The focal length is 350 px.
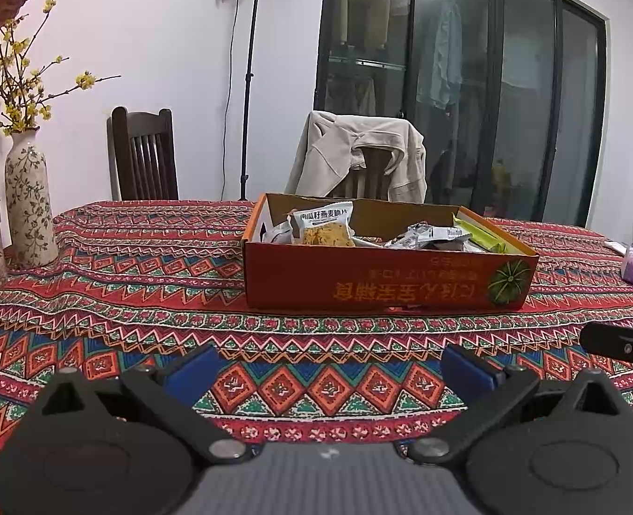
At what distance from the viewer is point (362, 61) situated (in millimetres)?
1985

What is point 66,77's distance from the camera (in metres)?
0.52

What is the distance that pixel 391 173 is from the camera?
138.7 cm

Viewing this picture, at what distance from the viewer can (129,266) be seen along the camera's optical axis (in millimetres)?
410

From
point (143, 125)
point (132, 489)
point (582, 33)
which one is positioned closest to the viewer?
point (132, 489)

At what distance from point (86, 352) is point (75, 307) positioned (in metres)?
0.08

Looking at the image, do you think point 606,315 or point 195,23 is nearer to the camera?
point 606,315

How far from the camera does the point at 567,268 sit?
0.50m

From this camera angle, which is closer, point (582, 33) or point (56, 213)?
point (56, 213)

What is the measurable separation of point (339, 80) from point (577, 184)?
2100 millimetres

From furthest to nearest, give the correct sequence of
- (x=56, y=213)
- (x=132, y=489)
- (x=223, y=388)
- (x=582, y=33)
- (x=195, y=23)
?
1. (x=582, y=33)
2. (x=195, y=23)
3. (x=56, y=213)
4. (x=223, y=388)
5. (x=132, y=489)

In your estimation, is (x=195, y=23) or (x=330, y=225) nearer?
(x=330, y=225)

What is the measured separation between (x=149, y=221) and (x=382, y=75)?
1.95 m

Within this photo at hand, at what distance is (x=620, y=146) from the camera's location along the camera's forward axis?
1926 millimetres

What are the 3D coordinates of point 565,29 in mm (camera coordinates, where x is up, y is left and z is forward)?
(1790, -1902, 1745)

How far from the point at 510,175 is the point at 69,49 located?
8.498 ft

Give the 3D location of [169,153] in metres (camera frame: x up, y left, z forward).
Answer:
(0.364, 0.519, 1.116)

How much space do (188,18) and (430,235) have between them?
138.8 centimetres

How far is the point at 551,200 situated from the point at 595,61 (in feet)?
4.41

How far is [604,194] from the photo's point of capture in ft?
6.92

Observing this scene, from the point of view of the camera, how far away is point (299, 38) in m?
1.70

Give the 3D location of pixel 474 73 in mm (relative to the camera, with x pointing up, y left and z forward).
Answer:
(1309, -1107, 2047)

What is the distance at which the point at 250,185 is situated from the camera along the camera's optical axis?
1.90 m
